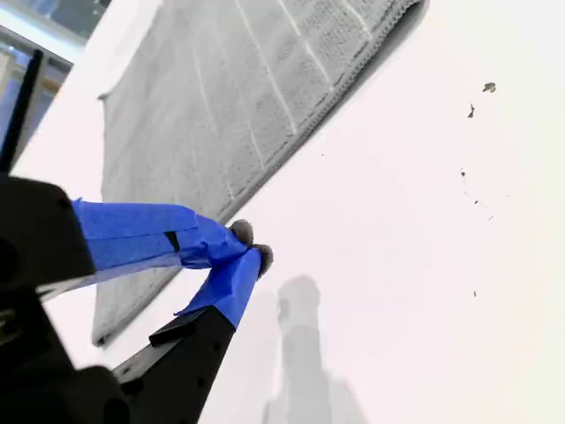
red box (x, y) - No red box visible
lens-to-surface at (390, 321) distance - 127 mm
towel pixel - (222, 105)
